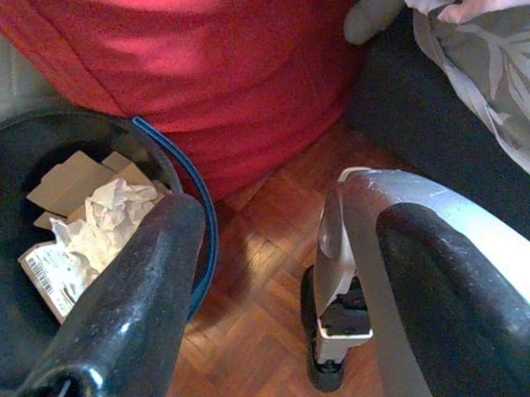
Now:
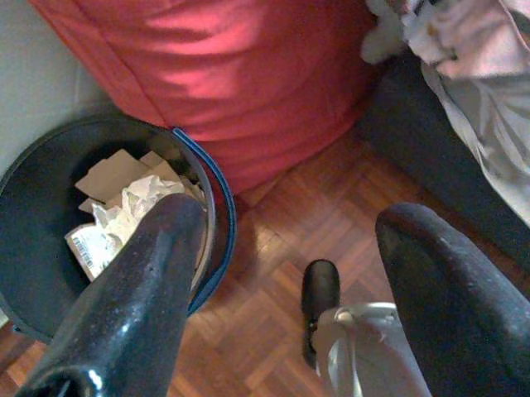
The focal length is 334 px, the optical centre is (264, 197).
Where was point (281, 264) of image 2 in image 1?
[275, 273]
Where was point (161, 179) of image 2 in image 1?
[129, 184]
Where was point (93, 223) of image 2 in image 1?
[53, 241]
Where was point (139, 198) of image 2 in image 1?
[104, 207]
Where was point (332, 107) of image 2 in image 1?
[318, 94]
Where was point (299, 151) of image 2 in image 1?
[285, 146]
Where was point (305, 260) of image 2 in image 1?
[301, 267]
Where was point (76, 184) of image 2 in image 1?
[28, 196]
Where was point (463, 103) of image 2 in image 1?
[468, 66]
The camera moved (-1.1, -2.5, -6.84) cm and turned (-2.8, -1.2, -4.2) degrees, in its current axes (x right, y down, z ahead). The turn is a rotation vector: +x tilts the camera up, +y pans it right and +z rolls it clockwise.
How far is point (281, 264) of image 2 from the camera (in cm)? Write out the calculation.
Same point in image 1: (275, 273)
Lens distortion: small
With the camera's turn undone = (275, 273) rotated by (2.8, 1.2, 4.2) degrees = (277, 257)
Disparity in y = 257 - 264 = -7 px, too small to triangulate
Depth ≈ 65.1 cm
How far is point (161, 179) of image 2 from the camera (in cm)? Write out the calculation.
Same point in image 1: (129, 184)
Lens distortion: small
With the camera's turn undone = (129, 184) rotated by (2.8, 1.2, 4.2) degrees = (138, 158)
Disparity in x = 138 - 161 = -23 px
Pixels from centre = 138 - 264 = -126 px
Depth = (focal length · move right - pixels from centre · move ahead) / disparity = (334 · (-1.1) - (-126) · (-6.84)) / (-23) = (-367.4 - 861.84) / (-23) = -1229.24 / (-23) = 53.4 cm
